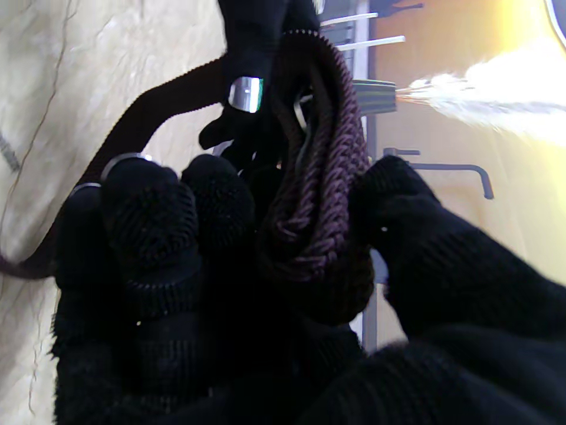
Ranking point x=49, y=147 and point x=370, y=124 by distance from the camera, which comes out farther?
Point x=370, y=124 is farther.
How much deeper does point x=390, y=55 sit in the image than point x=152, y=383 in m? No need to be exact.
Point x=390, y=55 sits 0.63 m further back.
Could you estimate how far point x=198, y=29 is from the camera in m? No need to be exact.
I'd estimate 0.52 m.
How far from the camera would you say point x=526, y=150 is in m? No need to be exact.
Roughly 0.51 m.
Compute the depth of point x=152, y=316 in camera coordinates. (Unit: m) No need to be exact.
It's 0.07 m away.
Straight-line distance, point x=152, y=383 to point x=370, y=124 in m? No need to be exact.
They're about 0.59 m apart.
